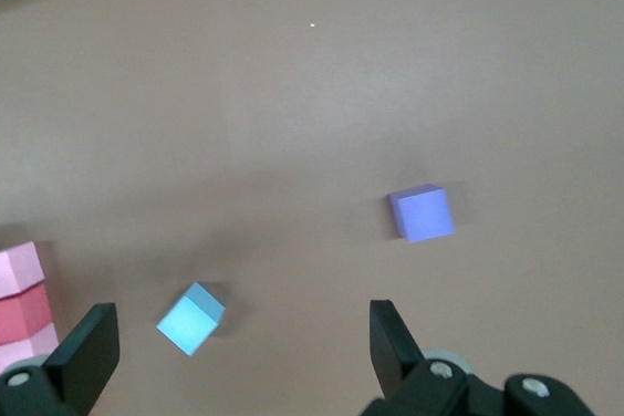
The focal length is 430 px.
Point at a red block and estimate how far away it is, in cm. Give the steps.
Position in the image: (16, 318)
Opposite edges: (10, 296), (25, 339)
Size in the image = sqrt((25 - 10)**2 + (339 - 296)**2) = 46 px
True size ~ 6.4 cm
Distance from the camera = focal length * true size / size in the image = 430 * 6.4 / 46 = 59.8 cm
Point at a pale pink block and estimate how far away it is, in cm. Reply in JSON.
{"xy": [44, 342], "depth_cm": 62.2}
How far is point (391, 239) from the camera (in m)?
0.612
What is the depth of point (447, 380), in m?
0.100
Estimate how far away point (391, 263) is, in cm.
61.4
